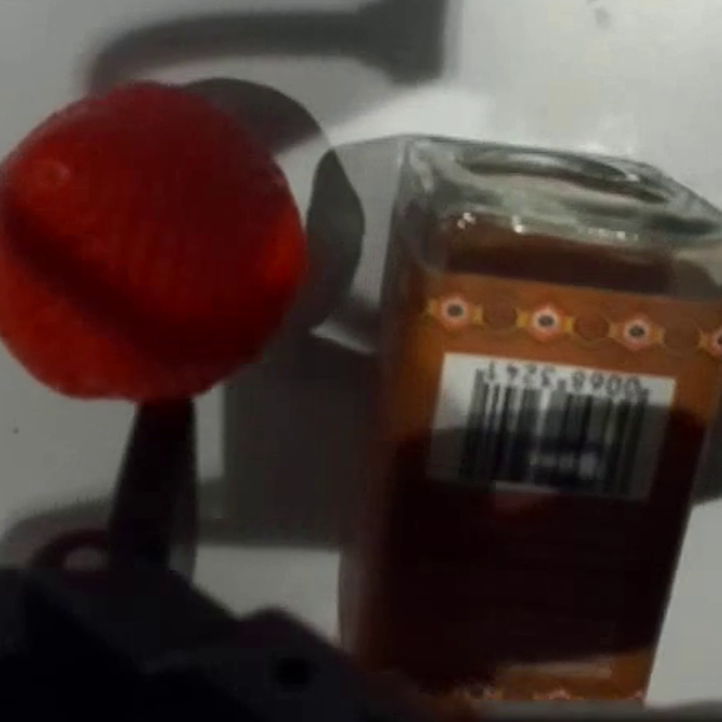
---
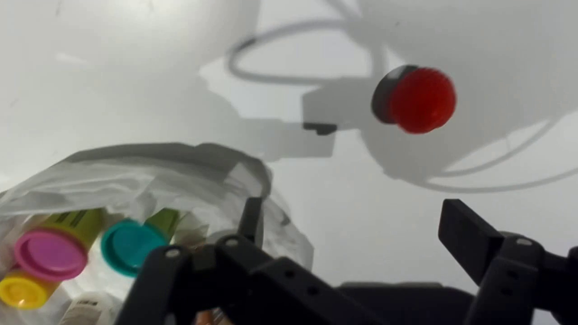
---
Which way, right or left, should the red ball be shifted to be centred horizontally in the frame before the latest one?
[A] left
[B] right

B

